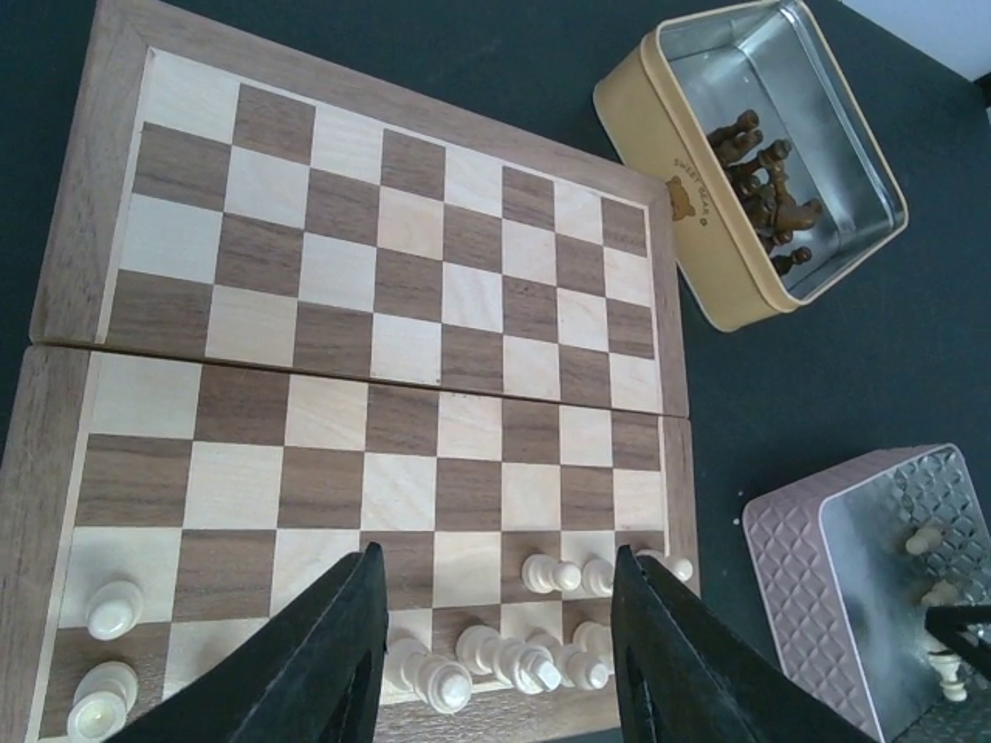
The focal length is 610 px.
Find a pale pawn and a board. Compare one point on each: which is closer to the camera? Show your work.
Pale pawn: pixel (438, 680), depth: about 19.0 cm
Board: pixel (290, 225), depth: about 24.3 cm
Depths: 19.0 < 24.3
Closer to the camera: pale pawn
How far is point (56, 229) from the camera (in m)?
0.203
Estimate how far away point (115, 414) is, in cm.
20.0
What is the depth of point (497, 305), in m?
0.282
